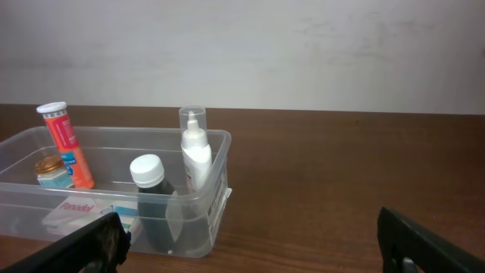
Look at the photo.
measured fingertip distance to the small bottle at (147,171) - 165 millimeters
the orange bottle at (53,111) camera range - 329 millimeters
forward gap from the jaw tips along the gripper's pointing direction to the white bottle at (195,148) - 174 millimeters
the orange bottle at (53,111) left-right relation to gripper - left
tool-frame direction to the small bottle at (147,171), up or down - down
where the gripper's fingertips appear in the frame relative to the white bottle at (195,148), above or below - below
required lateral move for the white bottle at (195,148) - left
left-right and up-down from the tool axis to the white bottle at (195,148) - left 51 millimeters; down 57 millimeters
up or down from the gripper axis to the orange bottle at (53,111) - down
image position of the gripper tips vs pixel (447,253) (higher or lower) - higher
